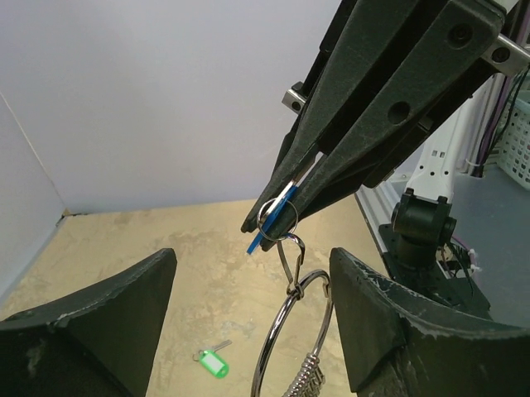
Should the hand be moved left or right to match up with the green-tag key? left
Along the approach direction, how far must the gripper still advance to reach the green-tag key, in cm? 6.1
